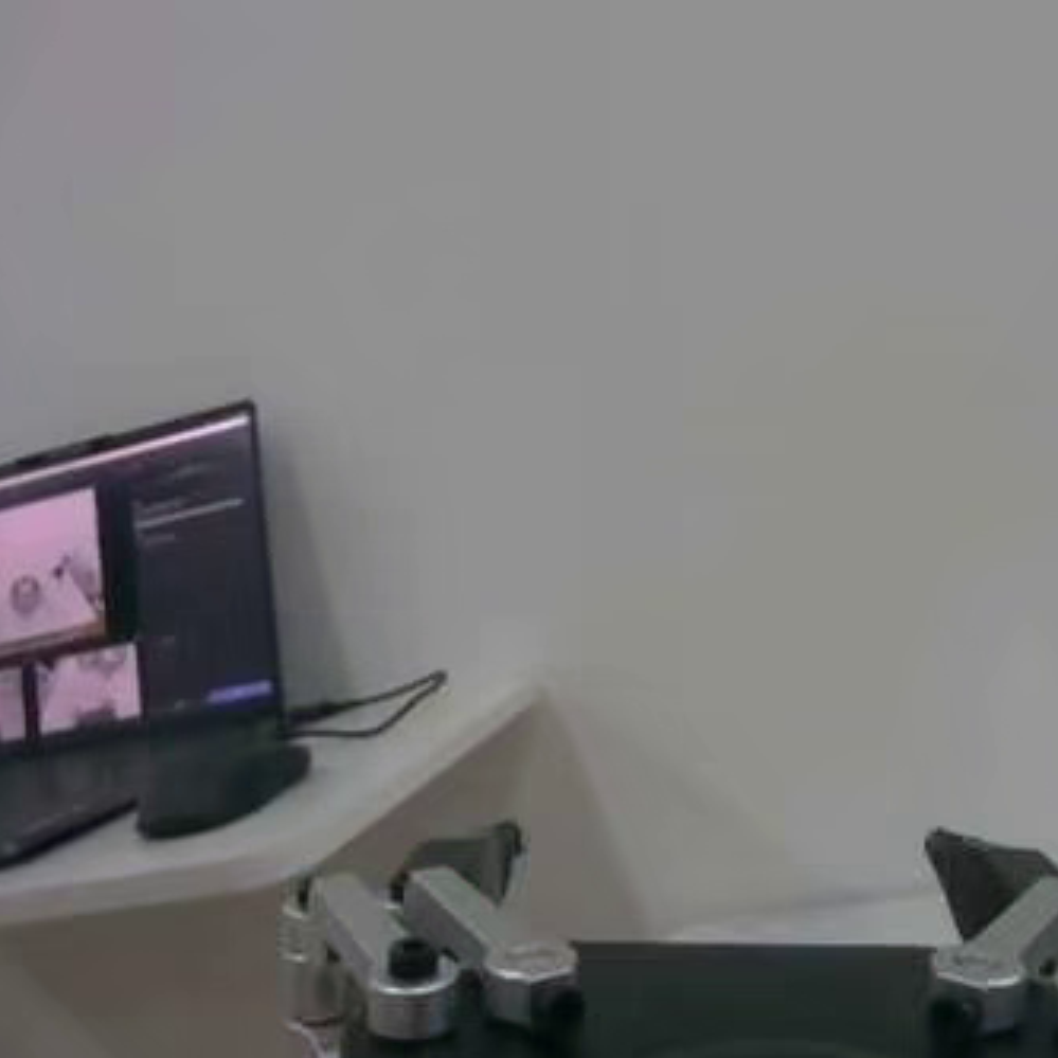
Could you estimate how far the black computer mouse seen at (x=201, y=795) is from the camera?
0.544m
